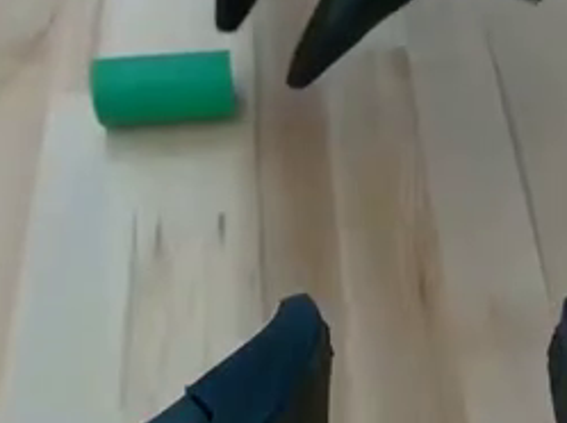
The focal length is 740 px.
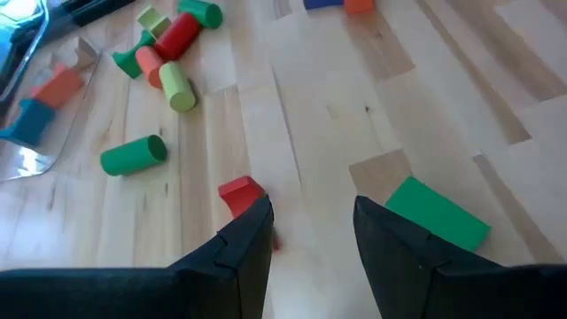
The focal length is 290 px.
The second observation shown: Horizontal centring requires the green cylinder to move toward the right.
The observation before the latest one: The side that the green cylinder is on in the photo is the left.
